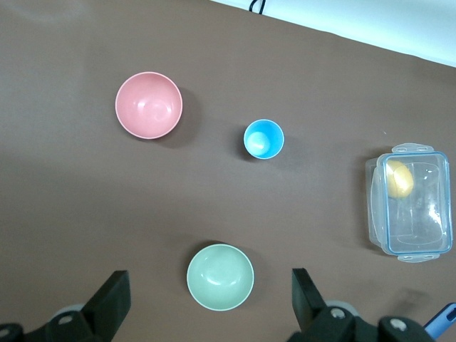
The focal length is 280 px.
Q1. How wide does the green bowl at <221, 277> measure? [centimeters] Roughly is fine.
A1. The green bowl at <221, 277>: about 14 centimeters.

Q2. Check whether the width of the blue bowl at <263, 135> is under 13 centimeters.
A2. yep

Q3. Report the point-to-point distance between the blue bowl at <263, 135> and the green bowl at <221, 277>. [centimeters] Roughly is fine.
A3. About 32 centimeters apart.

